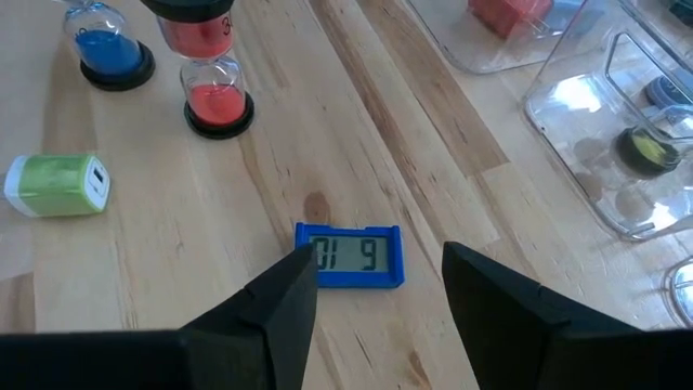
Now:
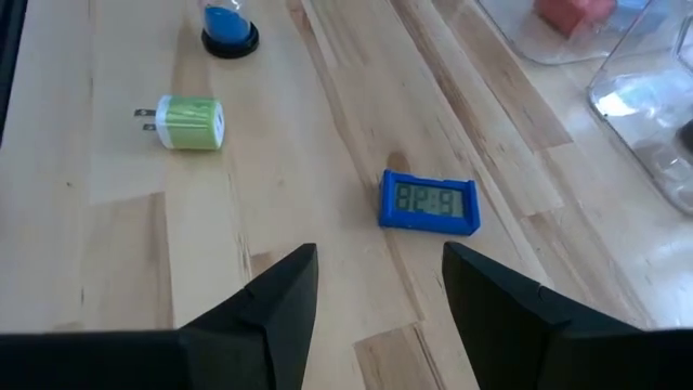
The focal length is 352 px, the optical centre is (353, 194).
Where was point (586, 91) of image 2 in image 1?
[522, 101]
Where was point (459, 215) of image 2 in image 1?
[383, 267]
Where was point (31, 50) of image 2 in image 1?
out of view
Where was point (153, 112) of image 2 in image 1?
[3, 179]
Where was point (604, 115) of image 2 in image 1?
[541, 128]
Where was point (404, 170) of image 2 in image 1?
[323, 216]
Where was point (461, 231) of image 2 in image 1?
[385, 285]
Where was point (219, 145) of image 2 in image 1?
[101, 207]
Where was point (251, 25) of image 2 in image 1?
[142, 49]
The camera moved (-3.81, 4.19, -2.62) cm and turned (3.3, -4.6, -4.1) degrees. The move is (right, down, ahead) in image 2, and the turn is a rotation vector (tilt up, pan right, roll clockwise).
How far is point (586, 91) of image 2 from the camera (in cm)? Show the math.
Match in image 1: (522, 101)
Lens distortion: small
Corrected for the turn = (522, 101) rotated by (-3.3, 4.6, 4.1) degrees = (562, 132)
Shift in y = 132 - 91 = 41 px
Pixels from centre = 132 - 194 = -62 px
Depth = (focal length · move down - pixels from centre · move ahead) / shift = (352 · 4.19 - (-62) · (-2.62)) / 41 = (1474.88 - 162.44) / 41 = 1312.44 / 41 = 32.0 cm
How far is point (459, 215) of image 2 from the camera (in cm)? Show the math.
Match in image 1: (383, 267)
Lens distortion: small
Corrected for the turn = (383, 267) rotated by (-3.3, 4.6, 4.1) degrees = (406, 292)
Shift in y = 292 - 215 = 77 px
Pixels from centre = 292 - 194 = 98 px
Depth = (focal length · move down - pixels from centre · move ahead) / shift = (352 · 4.19 - 98 · (-2.62)) / 77 = (1474.88 - (-256.76)) / 77 = 1731.64 / 77 = 22.5 cm
